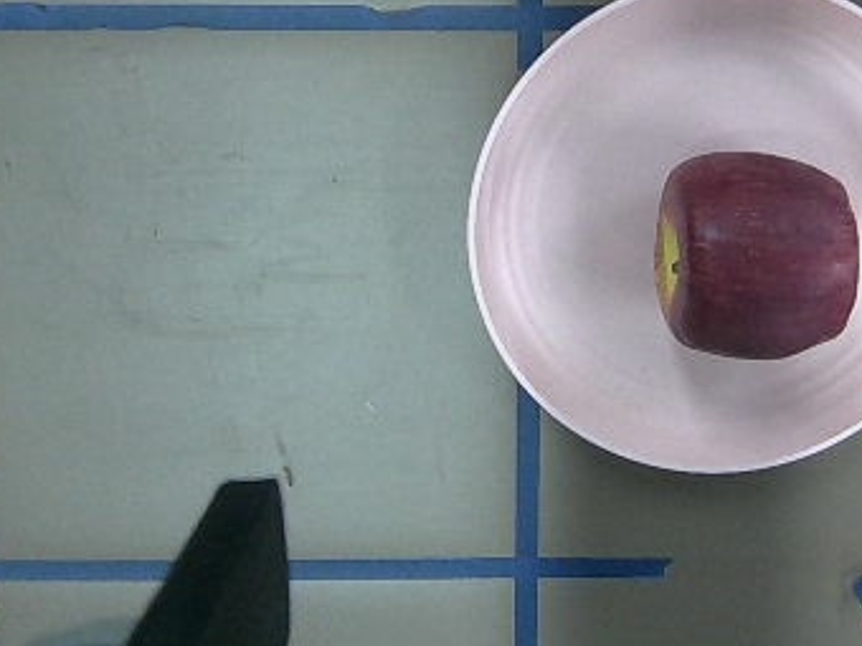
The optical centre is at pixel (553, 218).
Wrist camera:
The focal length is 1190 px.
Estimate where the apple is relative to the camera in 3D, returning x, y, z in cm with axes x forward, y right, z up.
40.3, 6.8, -0.4
